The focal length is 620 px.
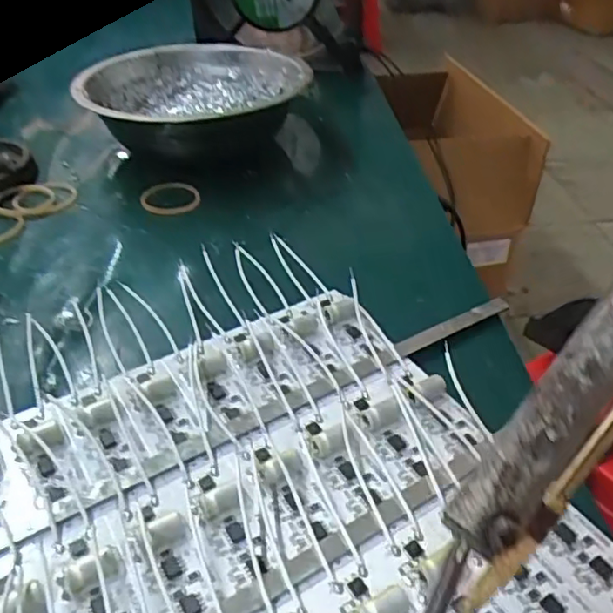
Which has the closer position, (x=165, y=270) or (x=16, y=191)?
(x=165, y=270)

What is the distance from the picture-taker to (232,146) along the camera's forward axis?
0.318 metres

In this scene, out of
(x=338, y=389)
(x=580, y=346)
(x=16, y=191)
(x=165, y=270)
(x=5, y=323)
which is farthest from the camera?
(x=16, y=191)

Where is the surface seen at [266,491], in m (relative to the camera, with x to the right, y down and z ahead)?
(-0.011, 0.052, 0.174)

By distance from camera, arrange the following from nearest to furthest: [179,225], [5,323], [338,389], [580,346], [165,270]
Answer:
[580,346], [338,389], [5,323], [165,270], [179,225]

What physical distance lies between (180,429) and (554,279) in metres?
1.439

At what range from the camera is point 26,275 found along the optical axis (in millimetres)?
266

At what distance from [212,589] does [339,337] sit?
9.8cm

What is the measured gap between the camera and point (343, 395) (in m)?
0.201

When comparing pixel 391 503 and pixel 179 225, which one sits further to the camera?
pixel 179 225

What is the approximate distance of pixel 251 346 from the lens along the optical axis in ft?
0.694

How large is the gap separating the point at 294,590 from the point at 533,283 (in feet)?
4.627

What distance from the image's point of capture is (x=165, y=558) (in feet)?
0.520

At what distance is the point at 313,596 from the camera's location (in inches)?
5.97

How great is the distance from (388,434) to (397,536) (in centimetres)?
3.5

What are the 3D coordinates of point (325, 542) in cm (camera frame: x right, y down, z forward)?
(0.5, 6.1, 16.1)

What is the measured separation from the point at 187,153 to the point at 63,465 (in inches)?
7.45

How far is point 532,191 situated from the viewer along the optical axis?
977 millimetres

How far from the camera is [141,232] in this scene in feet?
0.954

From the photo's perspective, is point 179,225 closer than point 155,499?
No

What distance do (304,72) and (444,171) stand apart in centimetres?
62.2

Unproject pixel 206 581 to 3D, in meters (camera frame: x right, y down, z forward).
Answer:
(-0.025, 0.068, 0.154)

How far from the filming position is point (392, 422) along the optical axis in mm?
192
